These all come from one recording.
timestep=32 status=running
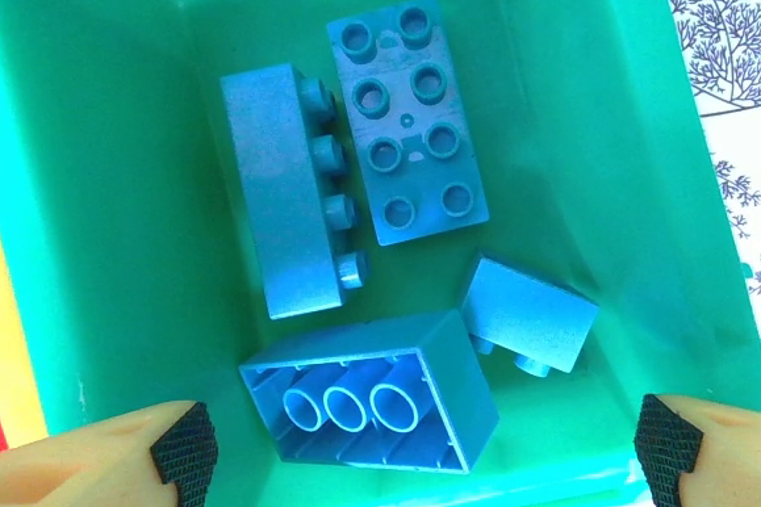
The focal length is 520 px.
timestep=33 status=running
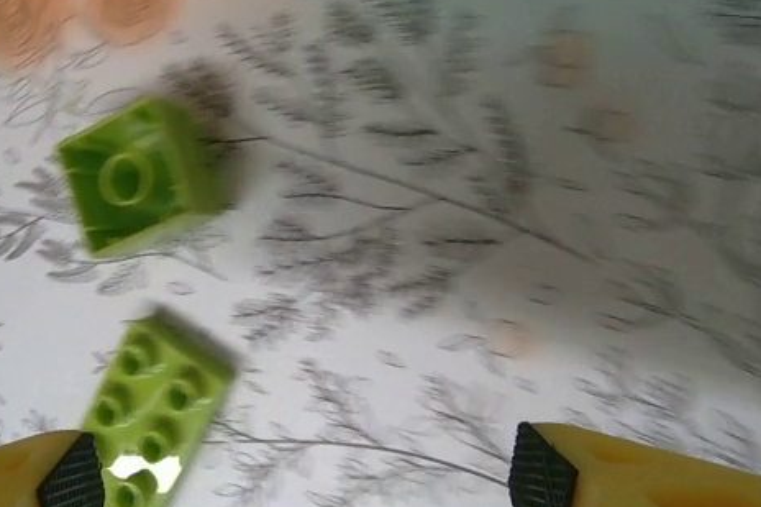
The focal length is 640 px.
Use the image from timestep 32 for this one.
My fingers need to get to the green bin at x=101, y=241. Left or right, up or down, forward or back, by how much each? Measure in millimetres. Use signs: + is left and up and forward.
(+65, +26, +22)

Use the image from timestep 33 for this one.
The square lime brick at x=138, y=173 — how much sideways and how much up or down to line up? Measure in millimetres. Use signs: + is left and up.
(+42, +11)

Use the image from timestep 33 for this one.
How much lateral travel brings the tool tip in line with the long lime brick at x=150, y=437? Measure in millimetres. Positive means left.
+40

